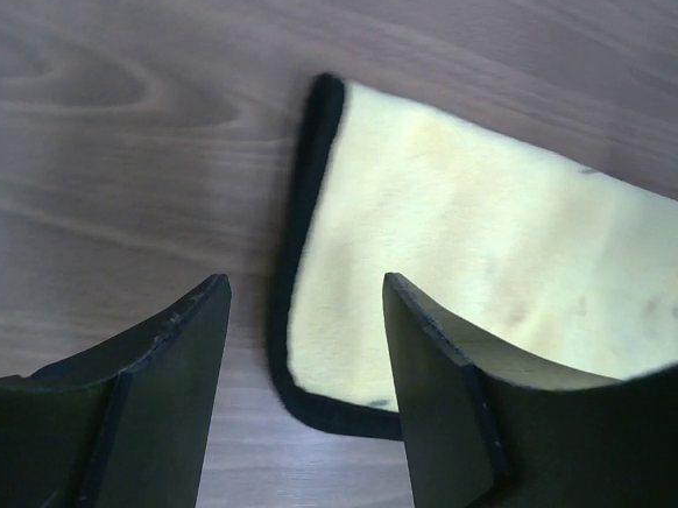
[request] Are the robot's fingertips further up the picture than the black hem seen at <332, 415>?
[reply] Yes
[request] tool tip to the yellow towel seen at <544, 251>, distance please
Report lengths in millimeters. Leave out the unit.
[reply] 144
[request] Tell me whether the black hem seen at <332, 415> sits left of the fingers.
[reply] No
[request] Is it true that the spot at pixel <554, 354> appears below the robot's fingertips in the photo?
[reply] Yes
